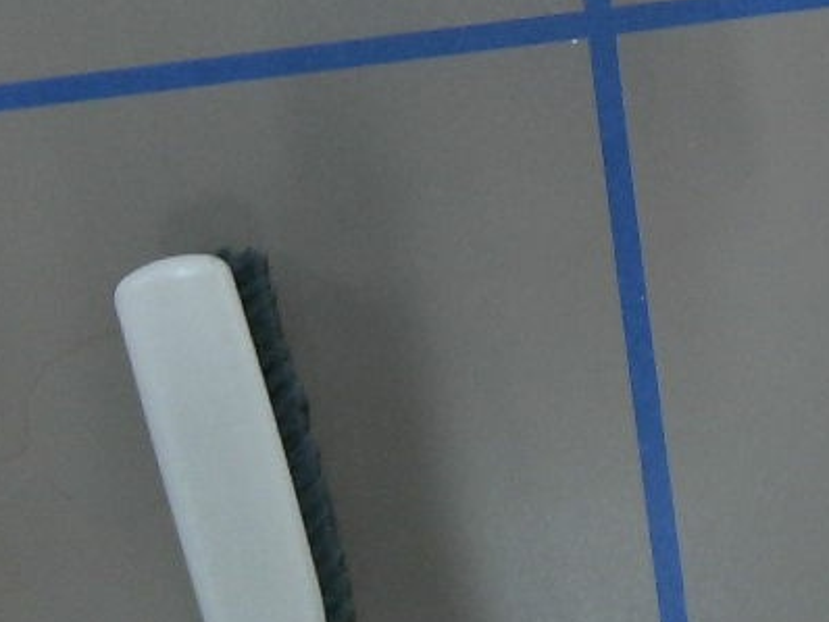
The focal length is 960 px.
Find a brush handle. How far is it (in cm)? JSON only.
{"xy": [180, 313], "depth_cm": 30.0}
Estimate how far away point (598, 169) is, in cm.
35.1
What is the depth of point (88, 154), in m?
0.35
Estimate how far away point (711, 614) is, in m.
0.35
